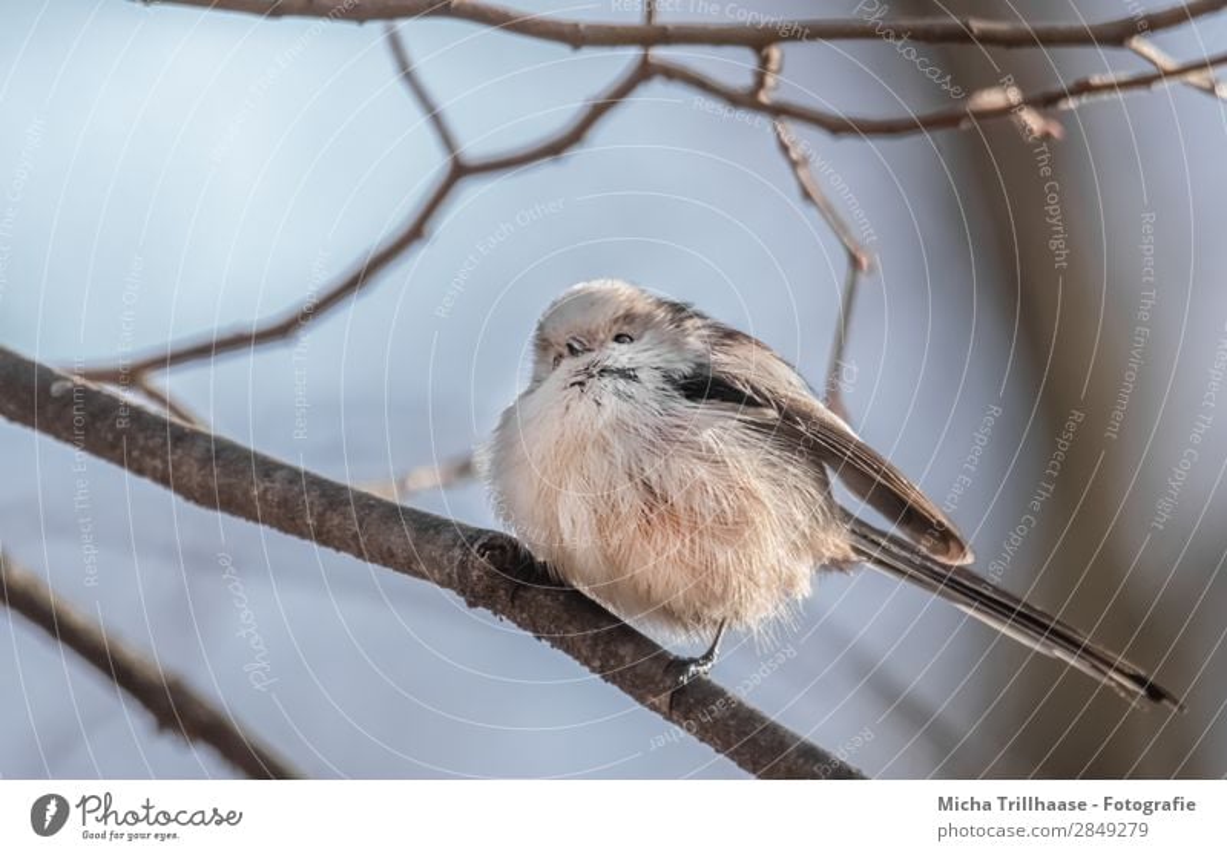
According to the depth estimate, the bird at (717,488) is 303 millimetres from the camera.
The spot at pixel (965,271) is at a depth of 332 millimetres.
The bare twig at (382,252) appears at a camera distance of 306 millimetres.
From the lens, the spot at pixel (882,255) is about 320 millimetres away.
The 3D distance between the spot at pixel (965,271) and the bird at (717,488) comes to 64 millimetres.
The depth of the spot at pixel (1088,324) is 331 millimetres.
